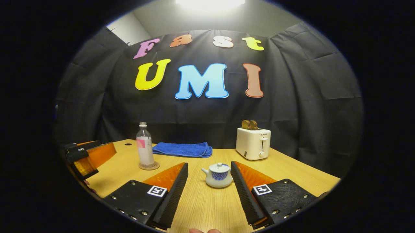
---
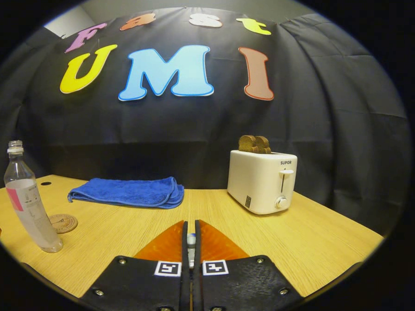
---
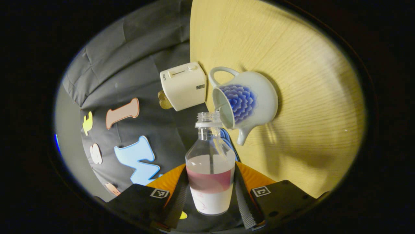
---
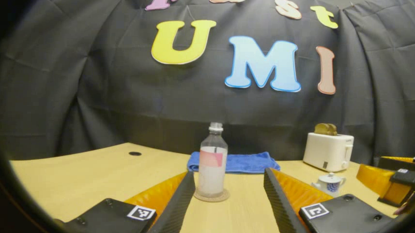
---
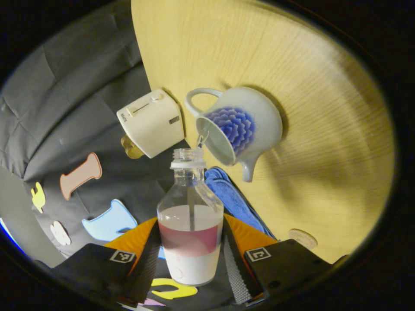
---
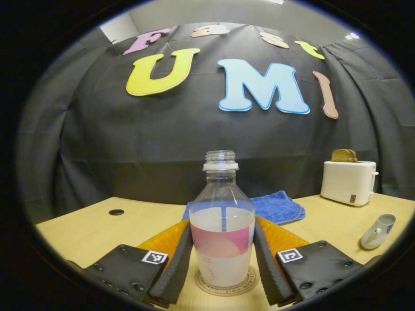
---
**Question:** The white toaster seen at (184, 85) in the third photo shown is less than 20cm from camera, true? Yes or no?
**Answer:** No.

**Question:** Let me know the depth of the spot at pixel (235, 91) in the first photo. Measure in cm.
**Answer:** Approximately 66.2cm.

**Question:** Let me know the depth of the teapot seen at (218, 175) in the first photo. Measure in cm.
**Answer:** Approximately 23.3cm.

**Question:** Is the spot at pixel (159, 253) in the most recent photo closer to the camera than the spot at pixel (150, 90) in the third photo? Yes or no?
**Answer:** Yes.

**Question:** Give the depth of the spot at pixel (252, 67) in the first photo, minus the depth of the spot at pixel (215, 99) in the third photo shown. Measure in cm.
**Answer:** 49.0cm.

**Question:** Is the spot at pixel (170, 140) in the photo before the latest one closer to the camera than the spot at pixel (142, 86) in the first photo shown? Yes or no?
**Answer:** Yes.

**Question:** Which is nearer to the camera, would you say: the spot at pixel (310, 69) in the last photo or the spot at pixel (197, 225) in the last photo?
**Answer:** The spot at pixel (197, 225) in the last photo.

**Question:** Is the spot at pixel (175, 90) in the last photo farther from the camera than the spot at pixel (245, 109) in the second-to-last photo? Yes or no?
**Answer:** Yes.

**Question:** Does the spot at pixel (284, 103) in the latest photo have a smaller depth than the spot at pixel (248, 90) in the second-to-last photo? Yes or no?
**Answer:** No.

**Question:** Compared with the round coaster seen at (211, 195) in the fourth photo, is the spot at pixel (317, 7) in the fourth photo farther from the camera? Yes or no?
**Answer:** Yes.

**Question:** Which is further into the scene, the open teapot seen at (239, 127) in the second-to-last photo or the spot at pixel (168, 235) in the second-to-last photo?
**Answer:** The open teapot seen at (239, 127) in the second-to-last photo.

